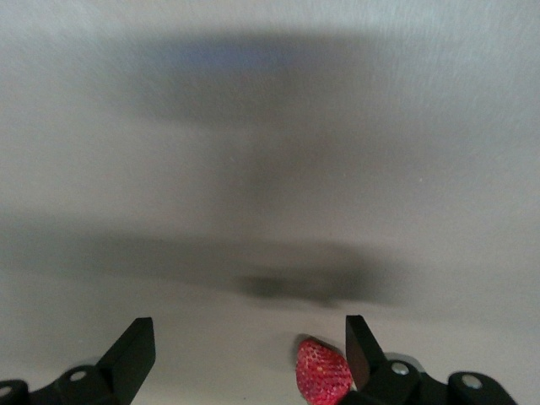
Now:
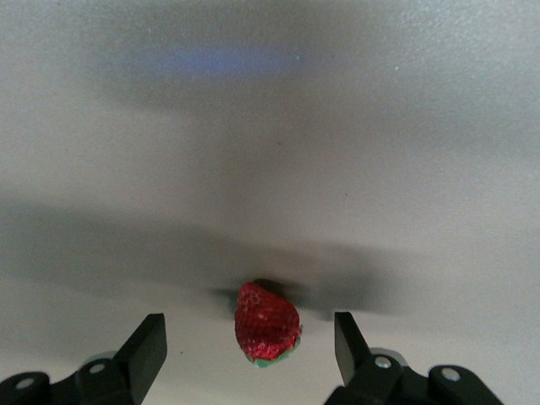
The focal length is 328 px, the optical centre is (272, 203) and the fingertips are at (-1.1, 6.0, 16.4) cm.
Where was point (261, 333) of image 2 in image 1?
[321, 384]
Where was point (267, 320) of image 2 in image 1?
[324, 371]
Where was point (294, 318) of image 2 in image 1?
[344, 365]
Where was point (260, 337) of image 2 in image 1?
[320, 387]
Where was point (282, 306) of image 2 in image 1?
[334, 357]
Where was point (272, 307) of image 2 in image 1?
[327, 359]
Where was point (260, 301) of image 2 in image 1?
[318, 357]
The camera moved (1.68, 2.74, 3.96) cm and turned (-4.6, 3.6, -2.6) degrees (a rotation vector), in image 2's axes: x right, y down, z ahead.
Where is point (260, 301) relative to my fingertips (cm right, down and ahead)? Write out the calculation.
Match in image 1: (318, 357)
Lens distortion: small
Without the rotation = (318, 357) rotated by (4.6, -3.6, 2.6) degrees = (290, 327)
Parallax in x = 290 - 260 = 30 px
Pixels from centre = 290 - 272 = 18 px
Depth = (focal length * move right - pixels from centre * move ahead) / parallax = (328 * 1.68 - 18 * 3.96) / 30 = (551.04 - 71.28) / 30 = 479.76 / 30 = 16.0 cm
Right of the camera = (x - centre x) * depth / focal length = (260 - 272) * 16.0 / 328 = -0.6 cm
Down from the camera = (y - centre y) * depth / focal length = (301 - 203) * 16.0 / 328 = 4.8 cm
Offset = (right, down, depth) - fingertips = (-0.6, 4.8, 16.0) - (-1.1, 6.0, 16.4) = (0.5, -1.2, -0.4) cm
Is that point where the fingertips would close? maybe
